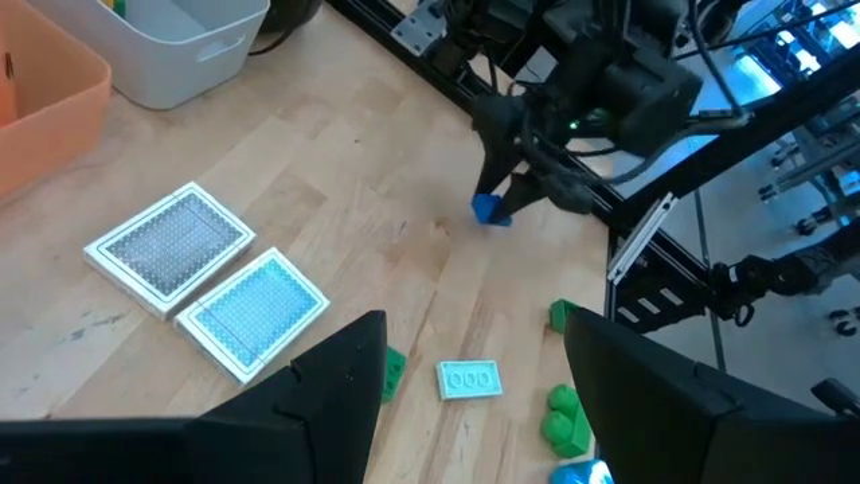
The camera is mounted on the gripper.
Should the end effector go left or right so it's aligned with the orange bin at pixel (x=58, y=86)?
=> Left, I think.
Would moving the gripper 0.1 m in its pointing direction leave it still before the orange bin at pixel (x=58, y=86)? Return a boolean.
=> True
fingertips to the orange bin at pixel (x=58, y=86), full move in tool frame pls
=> Move the gripper 0.281 m left, 0.058 m up and 0.234 m forward.
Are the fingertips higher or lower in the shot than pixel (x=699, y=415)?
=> In the shot, the fingertips appear higher than pixel (x=699, y=415).
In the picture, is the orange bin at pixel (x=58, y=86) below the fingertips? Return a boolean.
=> False.
